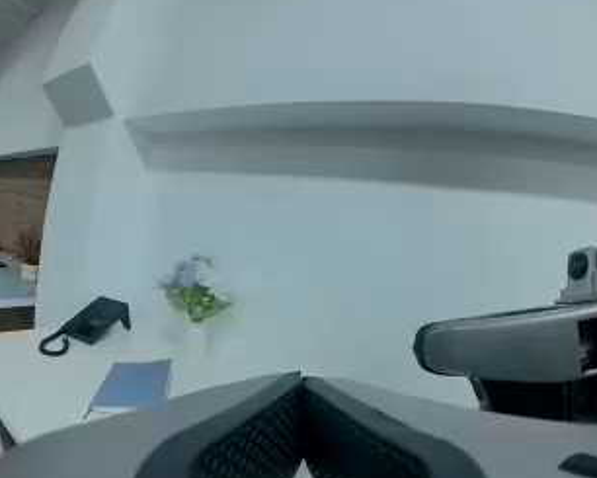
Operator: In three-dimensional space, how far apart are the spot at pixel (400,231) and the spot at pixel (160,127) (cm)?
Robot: Approximately 88 centimetres
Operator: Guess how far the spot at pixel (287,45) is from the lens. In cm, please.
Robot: Approximately 68 centimetres
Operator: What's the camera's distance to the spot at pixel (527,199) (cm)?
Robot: Approximately 60 centimetres
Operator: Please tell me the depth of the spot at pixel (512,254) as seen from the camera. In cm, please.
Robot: Approximately 61 centimetres
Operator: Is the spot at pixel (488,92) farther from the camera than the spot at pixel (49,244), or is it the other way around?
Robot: The spot at pixel (49,244)
